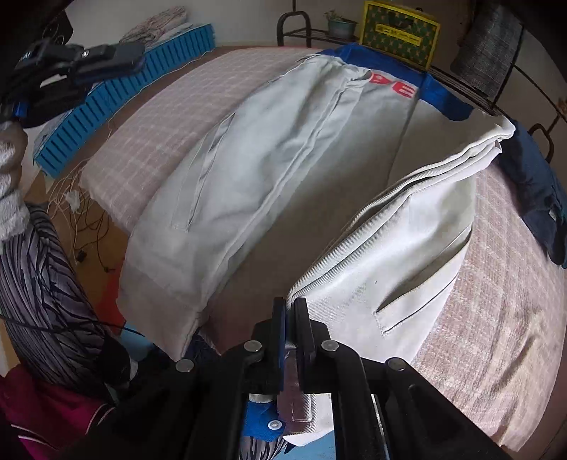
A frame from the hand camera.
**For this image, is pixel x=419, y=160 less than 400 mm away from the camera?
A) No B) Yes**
B)

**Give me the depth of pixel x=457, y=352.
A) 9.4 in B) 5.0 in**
B)

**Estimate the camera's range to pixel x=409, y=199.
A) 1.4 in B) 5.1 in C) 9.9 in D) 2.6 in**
B)

